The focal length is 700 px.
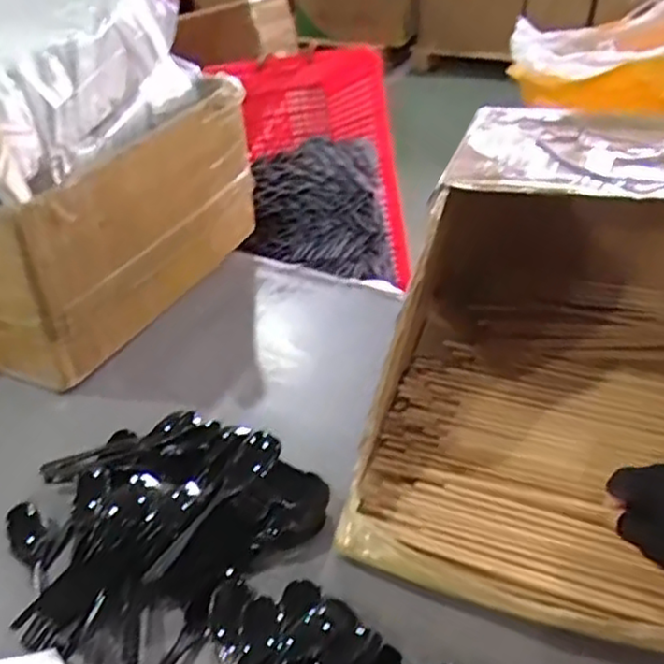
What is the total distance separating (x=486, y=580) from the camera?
511 millimetres

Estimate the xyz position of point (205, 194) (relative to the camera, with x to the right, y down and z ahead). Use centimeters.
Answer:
(-16.5, -17.7, 91.6)

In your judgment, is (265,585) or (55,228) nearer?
(265,585)

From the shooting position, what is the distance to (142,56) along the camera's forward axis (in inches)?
31.95

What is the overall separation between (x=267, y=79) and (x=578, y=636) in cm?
141.0

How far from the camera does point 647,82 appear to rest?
811 mm

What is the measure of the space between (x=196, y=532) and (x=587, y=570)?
0.304m

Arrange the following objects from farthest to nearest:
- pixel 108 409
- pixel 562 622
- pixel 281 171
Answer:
pixel 281 171, pixel 108 409, pixel 562 622

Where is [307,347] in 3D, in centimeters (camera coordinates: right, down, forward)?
(-3.1, 2.0, 87.5)

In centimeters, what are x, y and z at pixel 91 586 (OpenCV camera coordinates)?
(-18.9, 20.0, 53.6)

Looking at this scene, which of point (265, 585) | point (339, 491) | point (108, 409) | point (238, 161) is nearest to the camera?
point (265, 585)

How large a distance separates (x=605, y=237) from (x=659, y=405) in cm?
21.0

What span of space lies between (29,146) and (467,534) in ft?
1.727

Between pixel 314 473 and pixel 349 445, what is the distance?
0.058 metres

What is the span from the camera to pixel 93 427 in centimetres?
72.8

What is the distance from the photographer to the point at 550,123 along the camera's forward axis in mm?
738

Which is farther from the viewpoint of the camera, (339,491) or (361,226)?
(361,226)

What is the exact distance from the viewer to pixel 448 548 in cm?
53.5

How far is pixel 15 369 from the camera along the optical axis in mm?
748

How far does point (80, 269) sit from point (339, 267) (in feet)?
3.460

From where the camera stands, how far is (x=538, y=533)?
1.814 ft

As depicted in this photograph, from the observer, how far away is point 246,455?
0.574m
